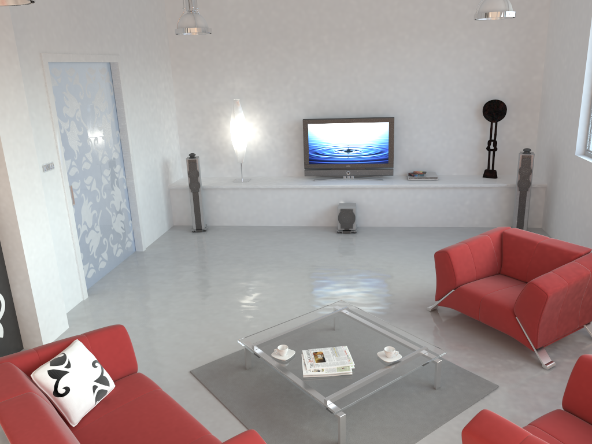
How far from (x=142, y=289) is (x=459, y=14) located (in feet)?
18.5

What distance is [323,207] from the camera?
7.69 meters

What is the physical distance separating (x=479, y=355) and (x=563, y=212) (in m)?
3.15

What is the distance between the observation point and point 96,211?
6.00 m

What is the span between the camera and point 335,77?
303 inches

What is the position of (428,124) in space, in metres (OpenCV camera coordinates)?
(1.98, -1.46, 7.70)

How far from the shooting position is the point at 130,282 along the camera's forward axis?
5.97m

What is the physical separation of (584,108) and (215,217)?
5.19 metres

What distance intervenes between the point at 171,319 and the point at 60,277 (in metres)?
1.22

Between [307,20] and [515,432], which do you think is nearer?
[515,432]

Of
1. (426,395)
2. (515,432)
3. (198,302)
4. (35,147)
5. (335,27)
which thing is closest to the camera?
(515,432)

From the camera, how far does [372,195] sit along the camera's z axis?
24.7ft

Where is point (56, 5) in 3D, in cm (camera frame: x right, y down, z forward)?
(-237, -214, 508)

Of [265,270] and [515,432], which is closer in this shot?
[515,432]

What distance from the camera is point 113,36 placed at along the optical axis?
20.4 ft

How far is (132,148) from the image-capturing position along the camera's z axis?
6.65m

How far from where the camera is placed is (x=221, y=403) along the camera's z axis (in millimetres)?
3756

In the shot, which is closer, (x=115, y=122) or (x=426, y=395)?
(x=426, y=395)

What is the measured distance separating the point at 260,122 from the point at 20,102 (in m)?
4.20

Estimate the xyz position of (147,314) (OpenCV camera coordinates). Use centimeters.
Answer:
(-150, 94, 518)

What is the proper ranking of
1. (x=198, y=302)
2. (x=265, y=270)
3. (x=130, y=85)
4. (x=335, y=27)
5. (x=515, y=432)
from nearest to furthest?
(x=515, y=432) → (x=198, y=302) → (x=265, y=270) → (x=130, y=85) → (x=335, y=27)

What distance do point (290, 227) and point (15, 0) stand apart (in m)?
5.44

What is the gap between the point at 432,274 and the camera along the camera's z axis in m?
5.88
